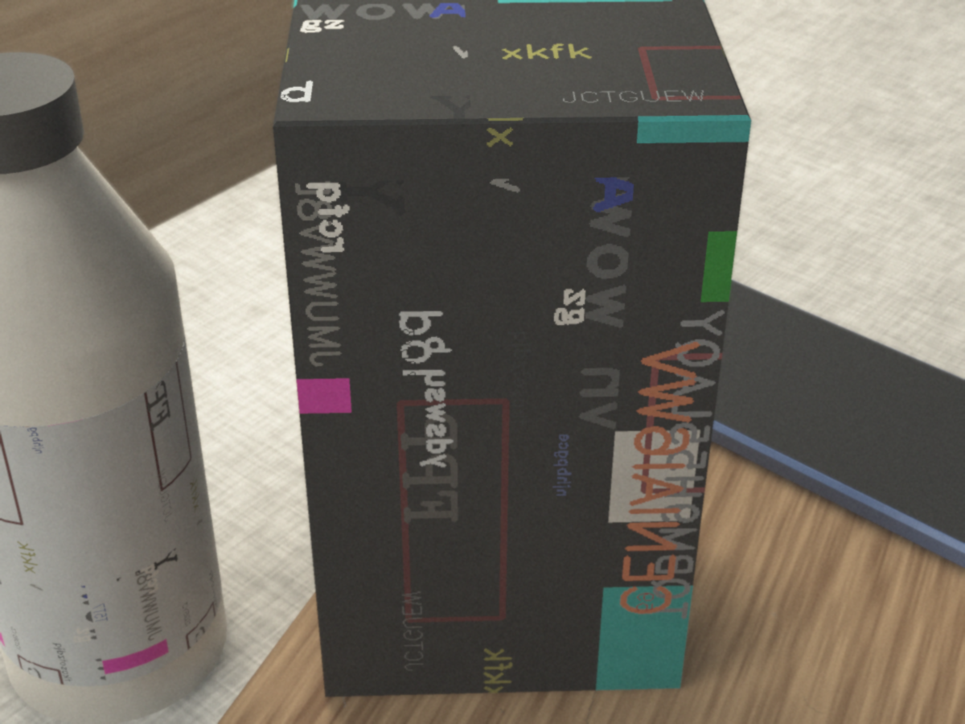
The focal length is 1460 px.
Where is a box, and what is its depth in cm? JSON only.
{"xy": [507, 331], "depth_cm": 31.2}
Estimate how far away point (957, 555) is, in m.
0.417
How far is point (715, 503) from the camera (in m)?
0.441
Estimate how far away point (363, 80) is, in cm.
29.6
